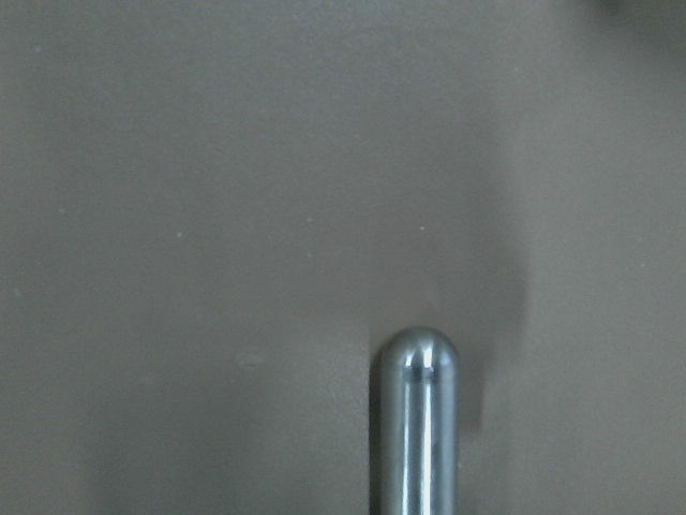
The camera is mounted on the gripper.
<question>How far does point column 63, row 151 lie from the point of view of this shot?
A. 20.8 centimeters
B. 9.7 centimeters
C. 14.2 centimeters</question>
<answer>C.</answer>
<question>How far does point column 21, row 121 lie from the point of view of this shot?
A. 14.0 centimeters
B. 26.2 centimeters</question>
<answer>A.</answer>
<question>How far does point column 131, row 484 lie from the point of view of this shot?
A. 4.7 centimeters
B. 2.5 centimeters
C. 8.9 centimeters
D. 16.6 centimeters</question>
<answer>D.</answer>
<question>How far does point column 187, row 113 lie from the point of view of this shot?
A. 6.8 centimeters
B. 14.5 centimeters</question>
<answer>B.</answer>
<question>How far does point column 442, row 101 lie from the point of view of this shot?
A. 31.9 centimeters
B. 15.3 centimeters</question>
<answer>B.</answer>
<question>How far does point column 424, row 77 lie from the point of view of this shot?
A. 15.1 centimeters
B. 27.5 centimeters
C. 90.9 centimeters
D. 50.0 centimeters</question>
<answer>A.</answer>
